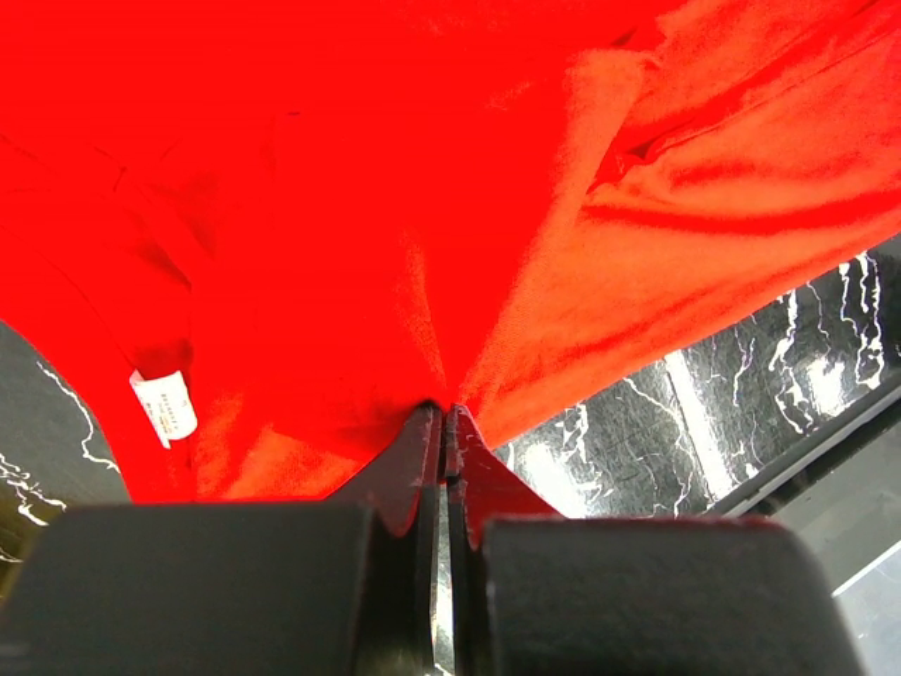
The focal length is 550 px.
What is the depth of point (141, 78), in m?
0.180
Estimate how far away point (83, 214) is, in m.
0.189
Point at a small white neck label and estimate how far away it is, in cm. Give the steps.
Location: (164, 397)
Endpoints: (147, 412), (187, 391)
Span in the image = sqrt((187 - 147)^2 + (412 - 391)^2) = 45 px
Actual span: about 1.6 cm
Depth = focal length * actual span / span in the image = 550 * 1.6 / 45 = 19.6 cm
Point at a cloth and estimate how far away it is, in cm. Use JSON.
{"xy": [348, 211], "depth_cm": 19.6}
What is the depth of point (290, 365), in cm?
19.4
